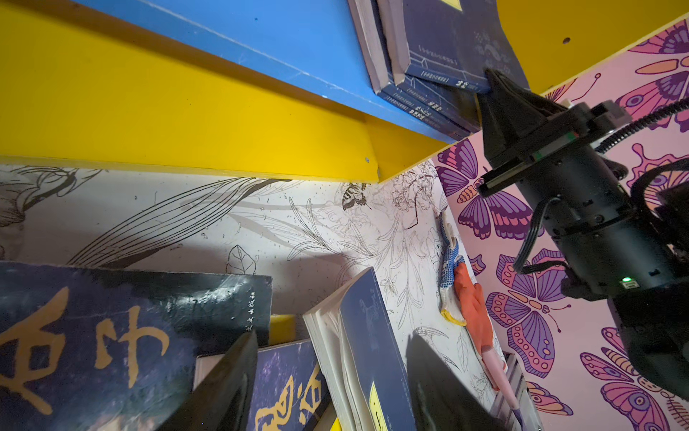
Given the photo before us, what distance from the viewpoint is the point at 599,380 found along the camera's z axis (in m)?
0.49

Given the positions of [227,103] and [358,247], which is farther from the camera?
[358,247]

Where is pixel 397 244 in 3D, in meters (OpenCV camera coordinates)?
(0.113, 0.055, 0.413)

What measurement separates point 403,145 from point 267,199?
0.25 metres

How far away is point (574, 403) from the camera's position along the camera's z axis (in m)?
0.52

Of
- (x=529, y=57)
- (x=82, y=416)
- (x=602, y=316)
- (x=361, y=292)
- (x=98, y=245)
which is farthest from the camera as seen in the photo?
(x=602, y=316)

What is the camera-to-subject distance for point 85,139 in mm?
175

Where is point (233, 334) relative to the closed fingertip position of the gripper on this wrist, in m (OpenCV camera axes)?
(-0.066, 0.029, 0.071)

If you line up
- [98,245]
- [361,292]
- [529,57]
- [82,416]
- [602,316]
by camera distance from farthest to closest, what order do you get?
[602,316] → [529,57] → [361,292] → [98,245] → [82,416]

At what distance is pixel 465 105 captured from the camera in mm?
276

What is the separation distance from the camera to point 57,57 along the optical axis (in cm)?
17.9

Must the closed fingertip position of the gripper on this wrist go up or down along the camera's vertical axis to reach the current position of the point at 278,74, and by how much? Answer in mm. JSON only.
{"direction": "up", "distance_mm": 128}

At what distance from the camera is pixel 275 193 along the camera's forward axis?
28.4 centimetres

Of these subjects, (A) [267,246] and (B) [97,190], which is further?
(A) [267,246]

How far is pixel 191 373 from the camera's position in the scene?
14.4 centimetres

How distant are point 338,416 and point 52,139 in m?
0.27

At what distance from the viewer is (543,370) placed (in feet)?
1.80

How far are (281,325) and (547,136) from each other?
0.844 feet

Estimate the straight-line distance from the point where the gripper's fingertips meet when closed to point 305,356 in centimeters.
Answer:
10.4

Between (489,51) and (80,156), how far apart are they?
37.2 centimetres

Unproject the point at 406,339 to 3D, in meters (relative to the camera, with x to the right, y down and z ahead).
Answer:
(0.110, 0.175, 0.349)

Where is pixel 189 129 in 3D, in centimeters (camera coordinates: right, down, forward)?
(-13.3, -7.2, 22.8)

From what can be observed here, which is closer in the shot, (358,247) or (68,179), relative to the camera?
(68,179)

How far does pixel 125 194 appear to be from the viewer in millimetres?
190

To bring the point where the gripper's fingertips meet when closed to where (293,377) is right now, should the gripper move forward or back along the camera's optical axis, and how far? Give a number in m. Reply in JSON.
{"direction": "forward", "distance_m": 0.073}

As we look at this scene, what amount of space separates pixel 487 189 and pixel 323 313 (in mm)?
193

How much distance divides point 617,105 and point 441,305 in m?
0.35
